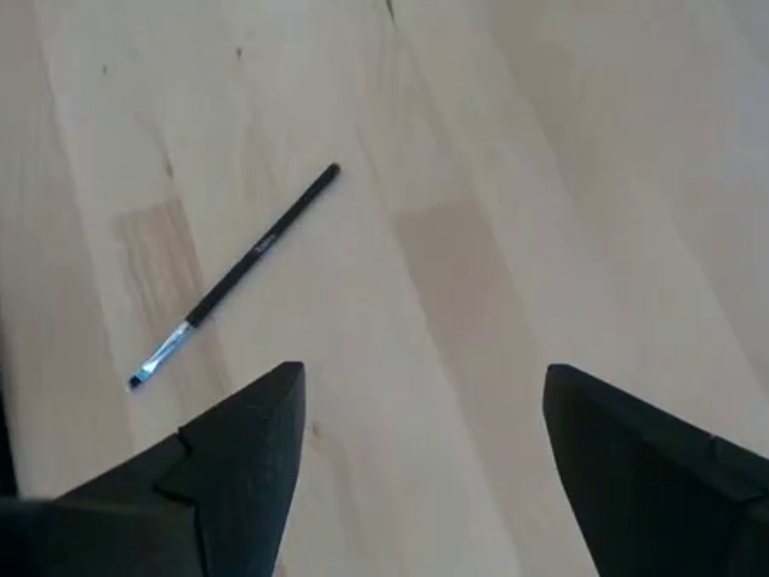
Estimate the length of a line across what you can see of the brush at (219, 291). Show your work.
Actual size ≈ 14.2 cm
Endpoints: (129, 388), (338, 165)
Size in pixels = √((338 − 129)² + (388 − 165)²) = 306 px
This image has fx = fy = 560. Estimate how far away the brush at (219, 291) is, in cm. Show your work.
Depth = focal length × actual size / size in pixels = 560 × 14.2 / 306 = 26.0 cm
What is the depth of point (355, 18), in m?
0.31
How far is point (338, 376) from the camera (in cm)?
25.4
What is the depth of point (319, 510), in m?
0.24
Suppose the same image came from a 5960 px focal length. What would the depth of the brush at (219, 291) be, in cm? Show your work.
Depth = focal length × actual size / size in pixels = 5960 × 14.2 / 306 = 276.6 cm
